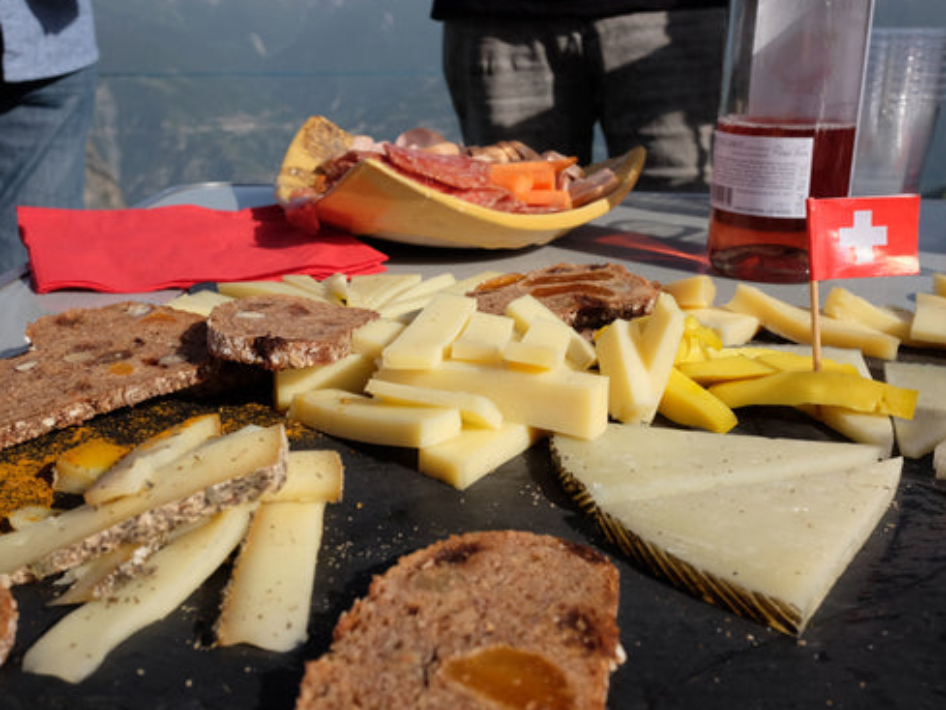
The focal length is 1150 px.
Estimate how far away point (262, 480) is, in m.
0.271
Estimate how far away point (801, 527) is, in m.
0.266
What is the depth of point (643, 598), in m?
0.255
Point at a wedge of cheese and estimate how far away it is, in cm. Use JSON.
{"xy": [738, 519], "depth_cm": 26.9}
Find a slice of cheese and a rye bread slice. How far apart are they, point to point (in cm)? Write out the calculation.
Slice of cheese: at (695, 459), depth ≈ 29.3 cm
Rye bread slice: at (68, 376), depth ≈ 33.4 cm
Gap across the image ≈ 17.6 cm
Depth gap = 33.4 - 29.3 = 4.1 cm
Distance = √(gap across the image² + depth gap²) = √(17.6² + 4.1²) = 18.1 cm
